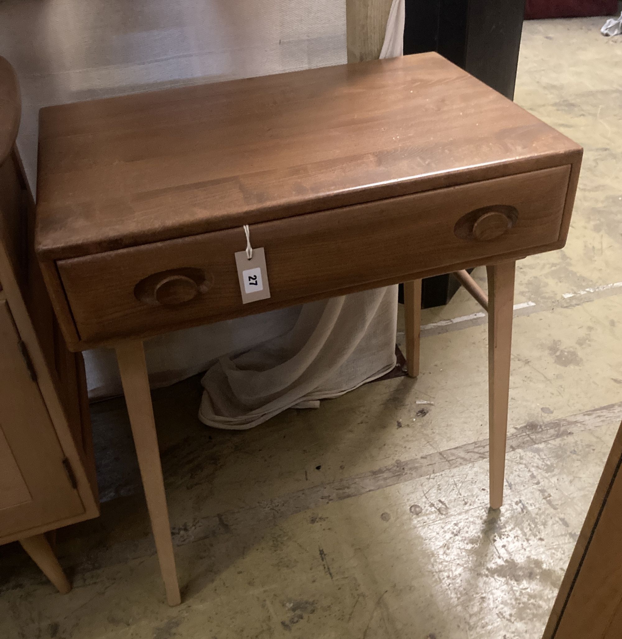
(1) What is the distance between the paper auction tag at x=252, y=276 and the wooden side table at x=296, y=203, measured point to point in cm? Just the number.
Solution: 10.3
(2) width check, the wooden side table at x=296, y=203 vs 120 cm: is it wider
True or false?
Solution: false
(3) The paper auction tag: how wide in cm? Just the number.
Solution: 3.5
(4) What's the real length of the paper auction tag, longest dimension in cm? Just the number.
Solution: 6.2
